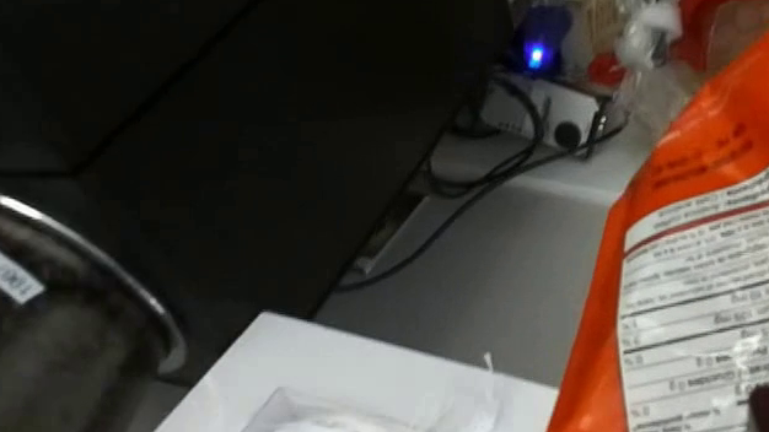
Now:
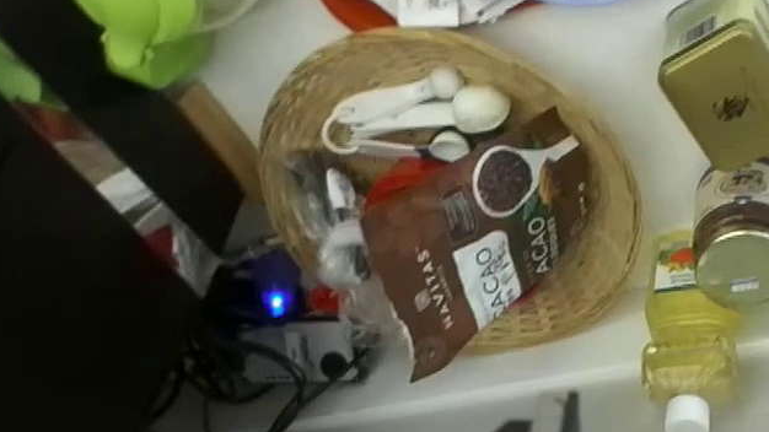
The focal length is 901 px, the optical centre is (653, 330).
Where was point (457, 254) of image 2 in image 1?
out of view
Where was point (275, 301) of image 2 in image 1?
[535, 53]
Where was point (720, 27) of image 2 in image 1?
out of view
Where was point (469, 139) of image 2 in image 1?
out of view
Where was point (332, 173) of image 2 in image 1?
out of view
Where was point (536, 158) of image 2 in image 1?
out of view
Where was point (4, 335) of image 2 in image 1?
out of view
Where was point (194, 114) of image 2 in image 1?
out of view
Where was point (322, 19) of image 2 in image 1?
out of view
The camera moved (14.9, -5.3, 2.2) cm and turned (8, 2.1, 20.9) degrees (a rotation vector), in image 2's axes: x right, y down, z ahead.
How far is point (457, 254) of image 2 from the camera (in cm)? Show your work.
Match in image 1: out of view, so can't triangulate
Depth ≈ 65.8 cm
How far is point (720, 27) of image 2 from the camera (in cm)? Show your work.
Match in image 1: out of view, so can't triangulate
Depth ≈ 57.3 cm
